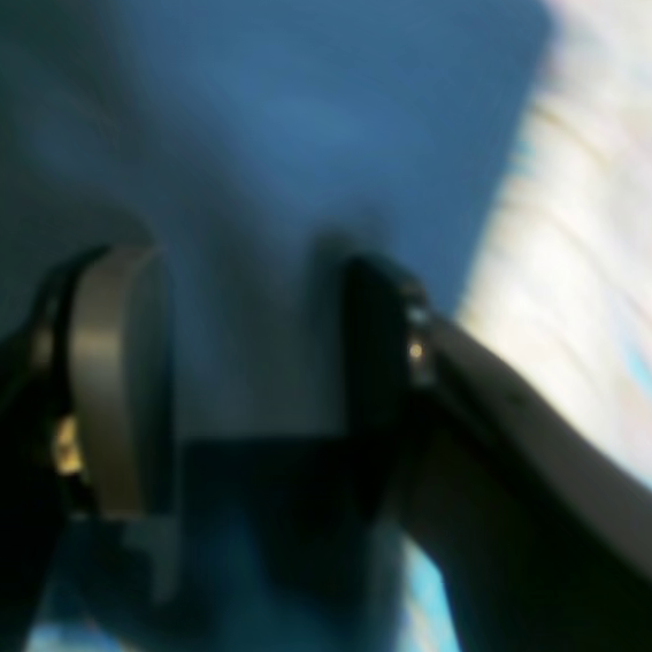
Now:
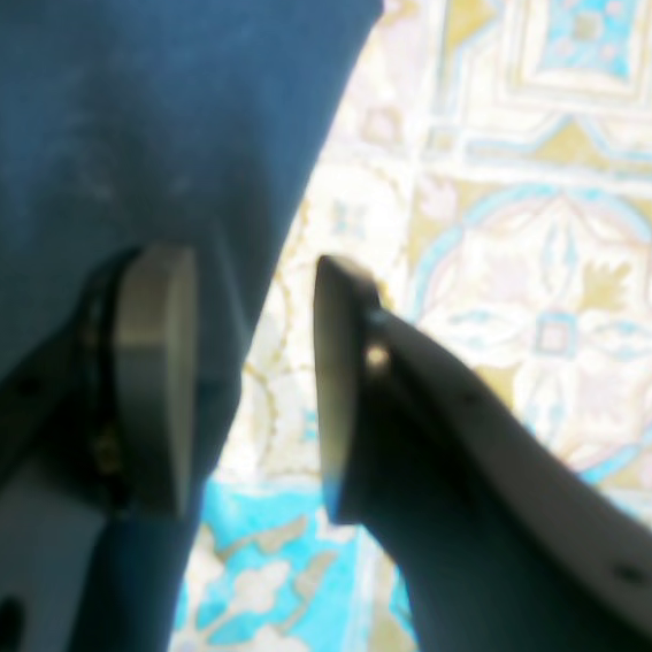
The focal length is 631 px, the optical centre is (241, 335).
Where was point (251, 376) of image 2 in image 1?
hidden
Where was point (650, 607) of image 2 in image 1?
on the gripper
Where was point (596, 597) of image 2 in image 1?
on the gripper
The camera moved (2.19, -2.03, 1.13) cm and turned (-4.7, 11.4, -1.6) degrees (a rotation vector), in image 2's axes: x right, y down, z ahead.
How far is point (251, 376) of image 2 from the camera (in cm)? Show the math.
In image 1: hidden, so can't triangulate
Estimated depth ≈ 17.0 cm
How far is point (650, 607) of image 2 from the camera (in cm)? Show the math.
In image 1: it moves with the camera, so can't triangulate
Estimated depth ≈ 4.8 cm
